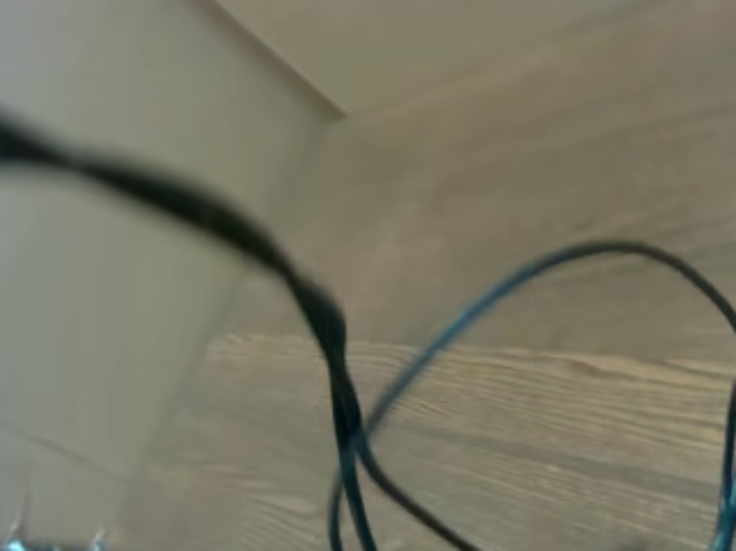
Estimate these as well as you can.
> How far does the spot at pixel x=126, y=379 lie from the point of view of this shot (cm)? Just the number.
102.5
> How far back is the spot at pixel x=477, y=208 relative to the spot at pixel x=657, y=401, as seen by the camera (cm)? Just the number.
28.5
> i need the depth for the spot at pixel x=226, y=342
Answer in cm. Just the number.
101.7
> How far does the camera sit from the spot at pixel x=306, y=365 (cm)? Just the number.
81.1
> Where along the depth axis is the spot at pixel x=354, y=233, counting from the camera (cm)? Just the number.
90.3
> please estimate depth for the spot at pixel x=251, y=144
Answer in cm. Just the number.
113.3
